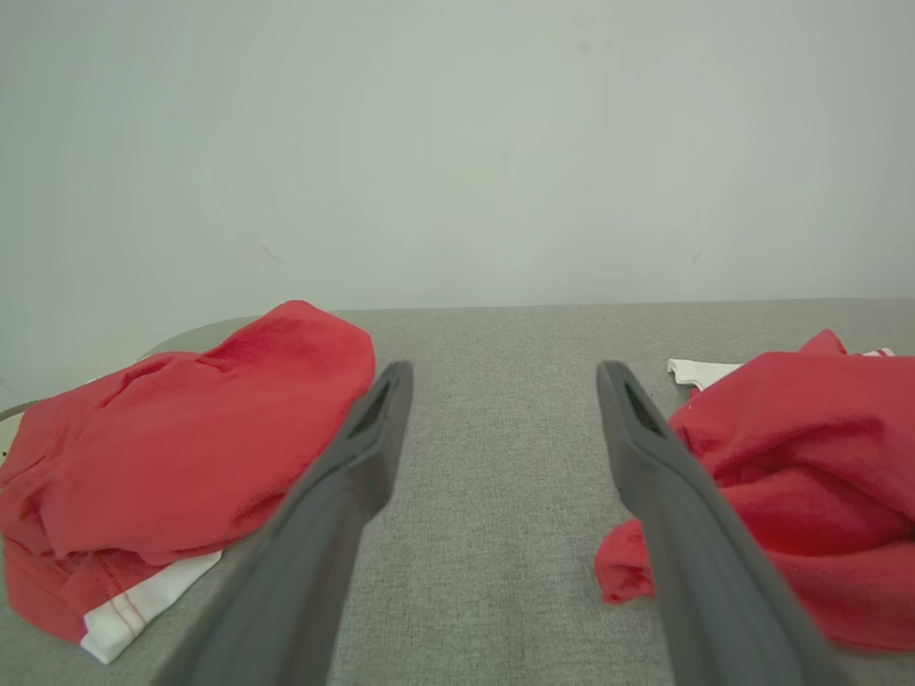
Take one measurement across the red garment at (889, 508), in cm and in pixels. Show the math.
Actual size ≈ 11.3 cm
Opposite edges: (889, 357), (889, 650)
Size in the image = 650 − 357 = 293 px
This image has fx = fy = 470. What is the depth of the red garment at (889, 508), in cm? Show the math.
Distance = focal length × actual size / size in the image = 470 × 11.3 / 293 = 18.1 cm
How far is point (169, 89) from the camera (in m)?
0.497
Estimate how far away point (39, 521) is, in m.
0.195
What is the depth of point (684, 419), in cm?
22.7
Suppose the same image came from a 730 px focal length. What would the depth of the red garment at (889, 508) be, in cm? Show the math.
Distance = focal length × actual size / size in the image = 730 × 11.3 / 293 = 28.2 cm
